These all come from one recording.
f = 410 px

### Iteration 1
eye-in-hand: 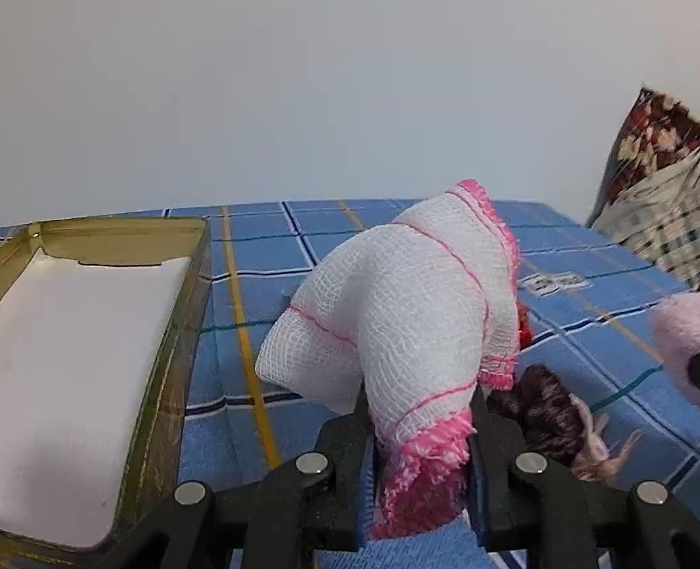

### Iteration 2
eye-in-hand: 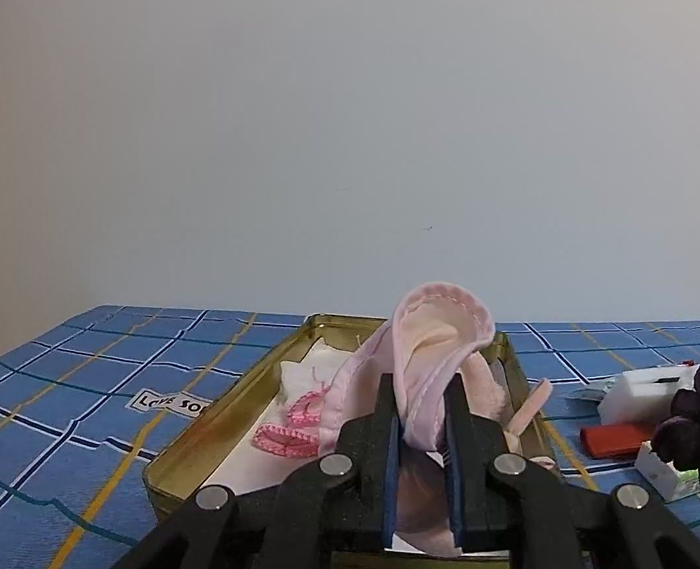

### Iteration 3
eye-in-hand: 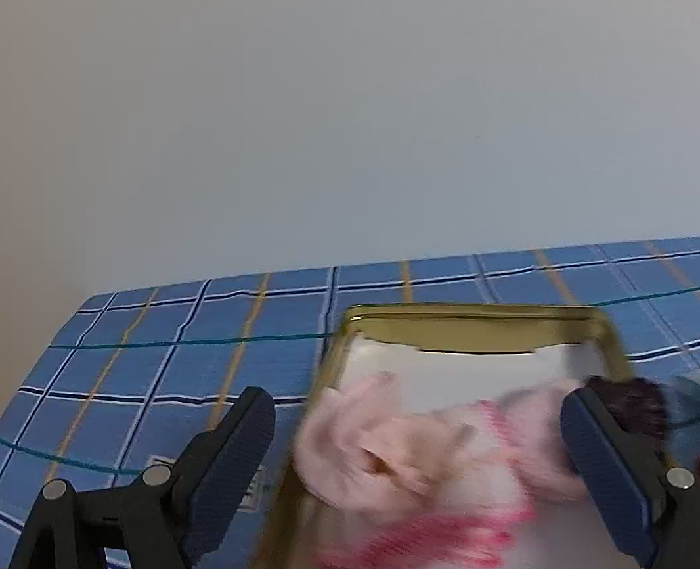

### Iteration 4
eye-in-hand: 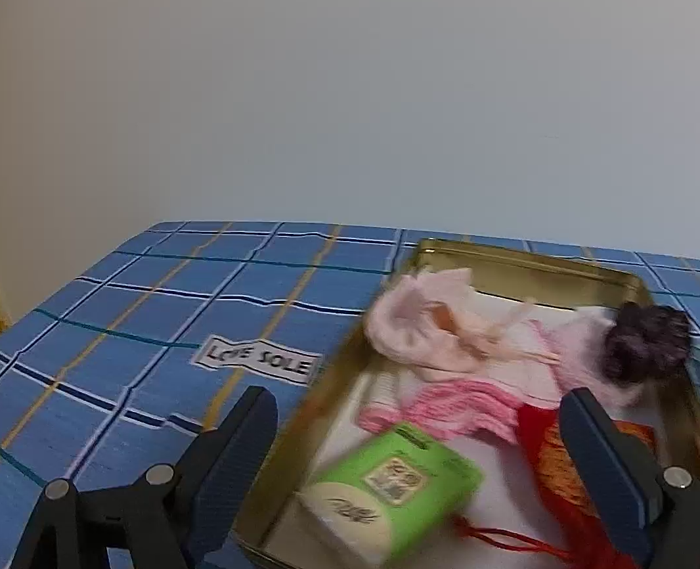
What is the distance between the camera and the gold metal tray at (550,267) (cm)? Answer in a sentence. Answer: Relative to the camera, the gold metal tray at (550,267) sits at a depth of 30.8 centimetres.
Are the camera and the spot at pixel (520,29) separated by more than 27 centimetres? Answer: yes
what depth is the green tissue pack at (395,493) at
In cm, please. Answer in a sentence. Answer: Relative to the camera, the green tissue pack at (395,493) sits at a depth of 14.3 centimetres.
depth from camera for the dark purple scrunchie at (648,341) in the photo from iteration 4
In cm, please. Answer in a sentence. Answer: The camera is separated from the dark purple scrunchie at (648,341) in the photo from iteration 4 by 17.5 centimetres.
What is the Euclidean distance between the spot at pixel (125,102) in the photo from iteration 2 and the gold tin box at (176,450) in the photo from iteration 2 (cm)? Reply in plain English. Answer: Straight-line distance, the spot at pixel (125,102) in the photo from iteration 2 to the gold tin box at (176,450) in the photo from iteration 2: 53.4 centimetres.
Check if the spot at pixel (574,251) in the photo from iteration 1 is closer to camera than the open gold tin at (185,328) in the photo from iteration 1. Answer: no
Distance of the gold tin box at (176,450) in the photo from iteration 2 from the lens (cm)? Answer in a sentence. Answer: The picture puts the gold tin box at (176,450) in the photo from iteration 2 at a depth of 19.3 centimetres.
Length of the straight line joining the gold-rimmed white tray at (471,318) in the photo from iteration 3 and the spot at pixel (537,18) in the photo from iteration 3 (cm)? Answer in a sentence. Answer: Taking depth into account, the gold-rimmed white tray at (471,318) in the photo from iteration 3 and the spot at pixel (537,18) in the photo from iteration 3 are 28.7 centimetres apart.
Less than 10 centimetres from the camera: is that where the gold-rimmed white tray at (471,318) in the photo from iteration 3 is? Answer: no
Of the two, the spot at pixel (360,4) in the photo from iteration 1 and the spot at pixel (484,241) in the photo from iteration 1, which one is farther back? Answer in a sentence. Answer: Of the pair the spot at pixel (360,4) in the photo from iteration 1 and the spot at pixel (484,241) in the photo from iteration 1, the one farther out is the spot at pixel (360,4) in the photo from iteration 1.
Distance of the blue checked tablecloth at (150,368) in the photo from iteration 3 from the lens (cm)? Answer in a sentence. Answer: The distance from the camera to the blue checked tablecloth at (150,368) in the photo from iteration 3 is 33.1 centimetres.
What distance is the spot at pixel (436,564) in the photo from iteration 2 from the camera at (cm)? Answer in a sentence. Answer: The spot at pixel (436,564) in the photo from iteration 2 is at a depth of 11.6 centimetres.
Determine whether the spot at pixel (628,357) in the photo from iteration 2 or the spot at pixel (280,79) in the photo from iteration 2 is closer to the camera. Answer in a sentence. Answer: When the spot at pixel (628,357) in the photo from iteration 2 and the spot at pixel (280,79) in the photo from iteration 2 are compared by distance to the camera, the closer is the spot at pixel (628,357) in the photo from iteration 2.
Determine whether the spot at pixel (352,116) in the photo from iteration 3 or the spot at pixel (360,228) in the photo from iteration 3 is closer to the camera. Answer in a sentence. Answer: Comparing the spot at pixel (352,116) in the photo from iteration 3 and the spot at pixel (360,228) in the photo from iteration 3, the smaller distance from the camera belongs to the spot at pixel (352,116) in the photo from iteration 3.
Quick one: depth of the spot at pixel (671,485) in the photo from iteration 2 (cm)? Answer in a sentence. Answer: In camera coordinates, the spot at pixel (671,485) in the photo from iteration 2 has a depth of 17.5 centimetres.
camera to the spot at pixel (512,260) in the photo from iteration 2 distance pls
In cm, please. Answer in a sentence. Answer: From the look of it, the spot at pixel (512,260) in the photo from iteration 2 is 53.0 centimetres from the camera.
